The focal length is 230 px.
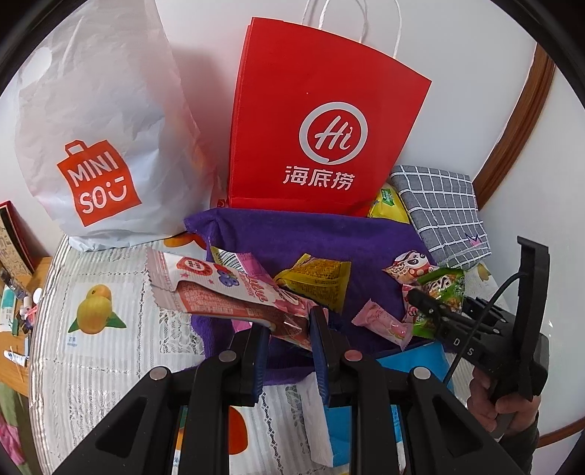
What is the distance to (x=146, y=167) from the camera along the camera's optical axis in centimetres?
18.1

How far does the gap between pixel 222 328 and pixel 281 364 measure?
6.5cm

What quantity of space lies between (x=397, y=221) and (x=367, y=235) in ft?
0.228

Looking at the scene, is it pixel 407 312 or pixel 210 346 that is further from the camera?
pixel 407 312

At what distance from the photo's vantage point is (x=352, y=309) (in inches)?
10.40

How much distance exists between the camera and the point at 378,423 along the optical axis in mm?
40

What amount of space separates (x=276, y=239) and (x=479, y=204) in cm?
65.9

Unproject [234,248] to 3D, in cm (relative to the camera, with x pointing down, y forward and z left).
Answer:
(1.4, 28.5, 7.4)

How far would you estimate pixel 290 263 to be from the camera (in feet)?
0.963

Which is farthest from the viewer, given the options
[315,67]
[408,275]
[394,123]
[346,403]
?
[408,275]

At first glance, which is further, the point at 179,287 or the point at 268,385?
the point at 268,385

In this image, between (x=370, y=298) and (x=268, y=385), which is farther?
(x=370, y=298)

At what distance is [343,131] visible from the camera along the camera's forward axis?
242 mm

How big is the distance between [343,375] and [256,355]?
32 mm

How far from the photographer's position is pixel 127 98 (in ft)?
0.403

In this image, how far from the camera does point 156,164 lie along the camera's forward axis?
0.184 meters

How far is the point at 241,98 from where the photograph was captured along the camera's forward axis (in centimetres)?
19.2

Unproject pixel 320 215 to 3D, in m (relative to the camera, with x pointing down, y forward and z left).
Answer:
(-0.031, 0.323, -0.039)

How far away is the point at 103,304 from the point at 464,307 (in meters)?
0.415

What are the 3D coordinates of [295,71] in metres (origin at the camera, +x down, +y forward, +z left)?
(-0.164, 0.179, -0.004)

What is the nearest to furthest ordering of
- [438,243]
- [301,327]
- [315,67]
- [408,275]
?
[301,327], [315,67], [408,275], [438,243]

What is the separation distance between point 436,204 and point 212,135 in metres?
0.447

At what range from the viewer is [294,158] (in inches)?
10.29
